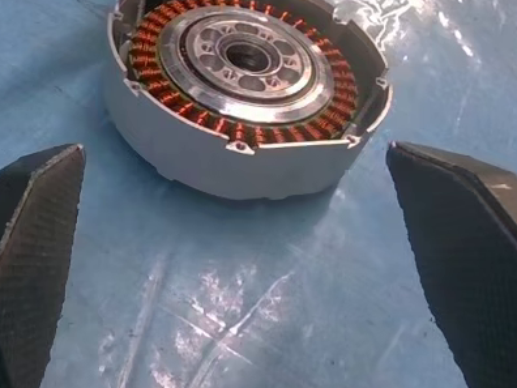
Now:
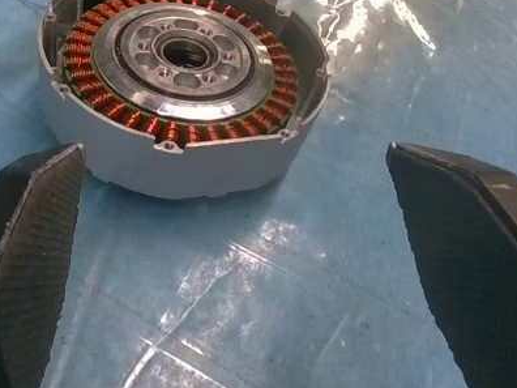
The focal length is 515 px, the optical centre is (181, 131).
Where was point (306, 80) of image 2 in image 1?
[363, 88]
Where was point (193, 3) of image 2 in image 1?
[251, 7]
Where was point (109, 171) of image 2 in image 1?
[175, 169]
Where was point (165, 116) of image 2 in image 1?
[232, 117]
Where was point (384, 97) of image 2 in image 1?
[432, 108]
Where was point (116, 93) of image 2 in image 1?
[183, 92]
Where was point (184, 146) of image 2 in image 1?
[255, 148]
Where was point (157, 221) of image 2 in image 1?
[217, 221]
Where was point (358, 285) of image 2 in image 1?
[414, 293]
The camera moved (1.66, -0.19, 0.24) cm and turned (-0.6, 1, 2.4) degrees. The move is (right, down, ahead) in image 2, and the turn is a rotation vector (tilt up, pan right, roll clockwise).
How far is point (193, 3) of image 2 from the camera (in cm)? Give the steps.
In image 1: (251, 7)
Lens distortion: small
With the camera's turn undone = (251, 7) rotated by (0.6, -1, -2.4) degrees = (237, -1)
Parallax in x = 237 − 193 = 44 px
Pixels from centre = 237 − 181 = 56 px
Depth = (focal length × move right − pixels from centre × move ahead) ÷ parallax = (515 × 1.66 − 56 × 0.24) ÷ 44 = (854.9 − 13.44) ÷ 44 = 841.46 ÷ 44 = 19.1 cm
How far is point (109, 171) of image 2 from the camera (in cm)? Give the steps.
In image 1: (175, 169)
Lens distortion: small
With the camera's turn undone = (175, 169) rotated by (0.6, -1, -2.4) degrees = (168, 164)
Parallax in x = 168 − 109 = 59 px
Pixels from centre = 168 − 181 = -13 px
Depth = (focal length × move right − pixels from centre × move ahead) ÷ parallax = (515 × 1.66 − (-13) × 0.24) ÷ 59 = (854.9 − (-3.12)) ÷ 59 = 858.02 ÷ 59 = 14.5 cm
